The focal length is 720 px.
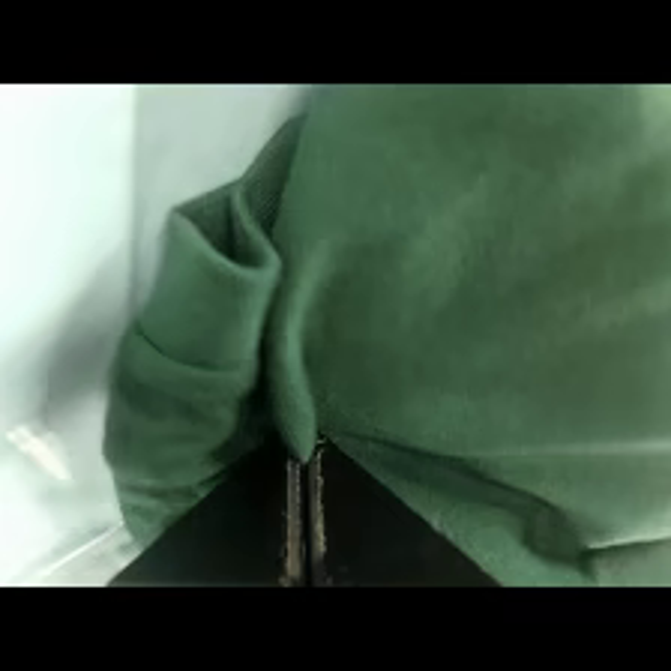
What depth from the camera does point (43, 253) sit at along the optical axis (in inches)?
5.01

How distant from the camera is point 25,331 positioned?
13.1 centimetres

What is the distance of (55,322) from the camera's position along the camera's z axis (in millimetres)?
136

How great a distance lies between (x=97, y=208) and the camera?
13.2 centimetres

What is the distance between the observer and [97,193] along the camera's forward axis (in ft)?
0.428

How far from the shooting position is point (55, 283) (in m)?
0.132

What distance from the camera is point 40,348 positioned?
13.5 cm
